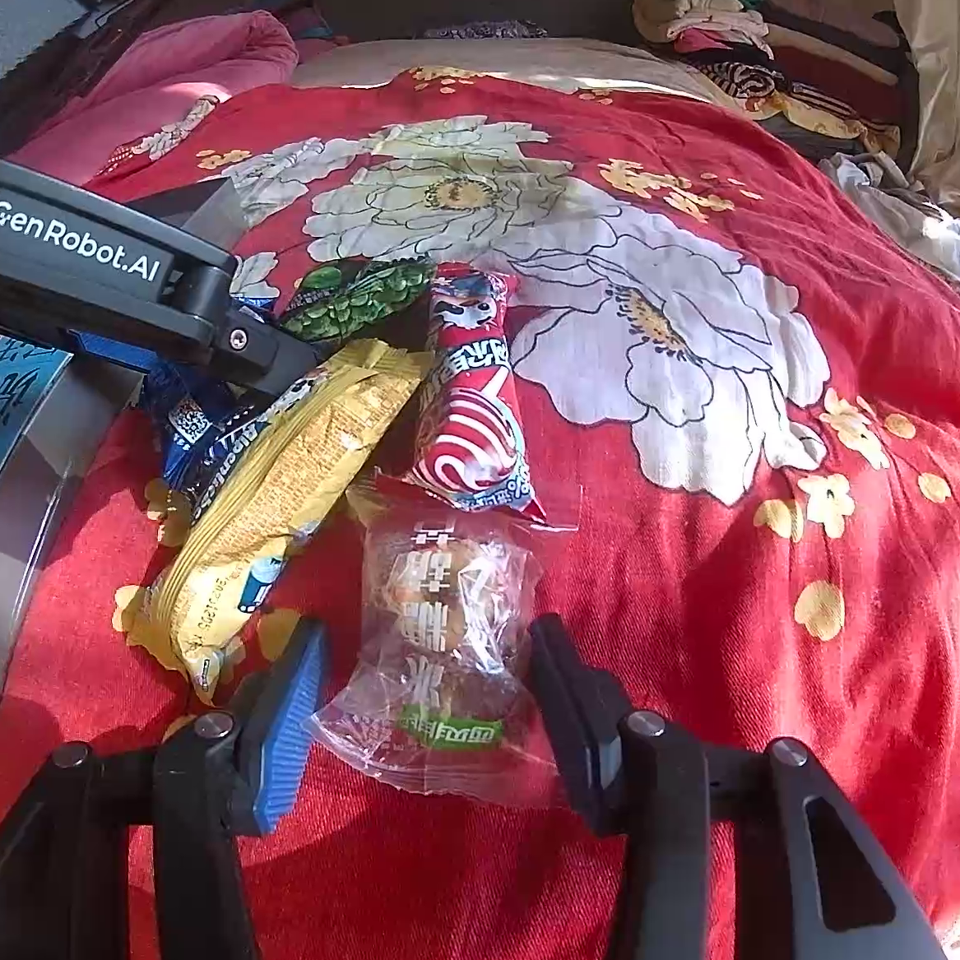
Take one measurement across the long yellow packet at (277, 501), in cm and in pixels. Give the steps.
True size ~ 2.5 cm
Edge pixels: (233, 473), (316, 527)
Apparent size = sqrt((316 - 233)**2 + (527 - 473)**2) = 99 px
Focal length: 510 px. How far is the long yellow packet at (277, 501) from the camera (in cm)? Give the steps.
Depth = focal length * true size / apparent size = 510 * 2.5 / 99 = 12.9 cm
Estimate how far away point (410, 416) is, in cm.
12.9
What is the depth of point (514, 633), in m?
0.106
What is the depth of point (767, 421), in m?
0.142
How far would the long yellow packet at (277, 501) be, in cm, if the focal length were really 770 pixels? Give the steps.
Depth = focal length * true size / apparent size = 770 * 2.5 / 99 = 19.4 cm
